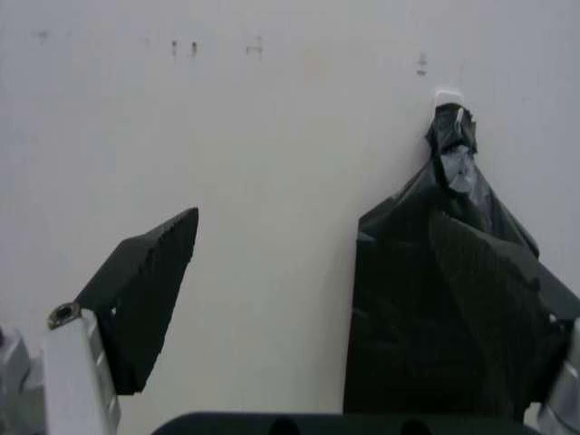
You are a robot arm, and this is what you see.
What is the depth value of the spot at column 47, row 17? 43.0 centimeters
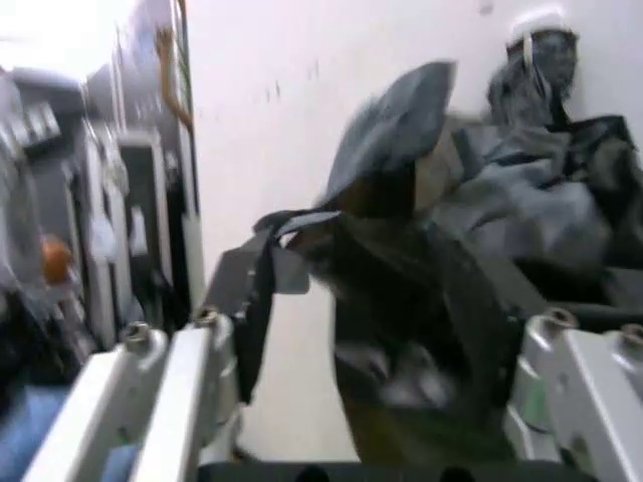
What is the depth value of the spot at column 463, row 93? 41.0 centimeters
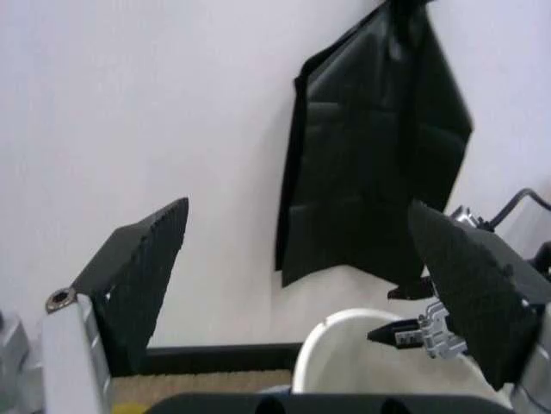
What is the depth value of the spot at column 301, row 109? 40.4 centimeters
